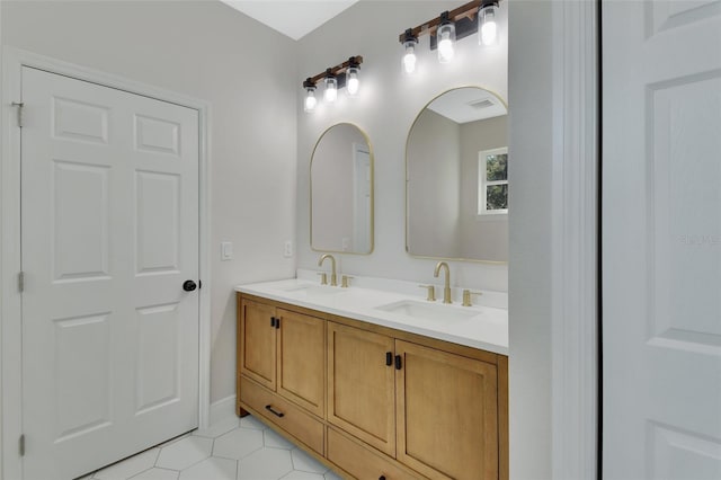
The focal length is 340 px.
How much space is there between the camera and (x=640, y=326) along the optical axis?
2.77ft

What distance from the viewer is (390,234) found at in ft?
6.88

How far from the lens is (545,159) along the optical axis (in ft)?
2.93

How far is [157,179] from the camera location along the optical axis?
195 centimetres

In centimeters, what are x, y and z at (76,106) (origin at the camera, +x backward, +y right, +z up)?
(-168, -139, 65)

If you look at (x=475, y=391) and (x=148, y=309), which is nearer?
(x=475, y=391)

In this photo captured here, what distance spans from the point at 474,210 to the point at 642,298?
37.3 inches

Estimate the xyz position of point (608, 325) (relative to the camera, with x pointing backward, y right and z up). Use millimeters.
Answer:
(-882, 637, -218)

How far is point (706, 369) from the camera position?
0.77 meters

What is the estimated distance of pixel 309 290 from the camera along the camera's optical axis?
2.37 metres

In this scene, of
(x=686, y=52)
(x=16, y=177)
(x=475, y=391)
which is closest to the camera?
(x=686, y=52)

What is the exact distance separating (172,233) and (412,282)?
143 centimetres

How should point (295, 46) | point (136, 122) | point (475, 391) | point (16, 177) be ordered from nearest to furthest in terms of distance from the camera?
point (475, 391)
point (16, 177)
point (136, 122)
point (295, 46)

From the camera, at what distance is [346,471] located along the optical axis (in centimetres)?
158

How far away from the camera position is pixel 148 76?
1.92 metres

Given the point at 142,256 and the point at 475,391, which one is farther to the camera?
the point at 142,256

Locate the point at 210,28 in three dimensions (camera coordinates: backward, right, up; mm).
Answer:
(-2166, -947, 1330)

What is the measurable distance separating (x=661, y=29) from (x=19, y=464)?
2812mm

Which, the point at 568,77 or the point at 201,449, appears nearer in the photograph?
the point at 568,77

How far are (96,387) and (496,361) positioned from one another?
76.0 inches

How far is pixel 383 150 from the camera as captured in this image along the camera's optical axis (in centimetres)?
212

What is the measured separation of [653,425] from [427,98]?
167cm

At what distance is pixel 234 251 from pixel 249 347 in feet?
2.08
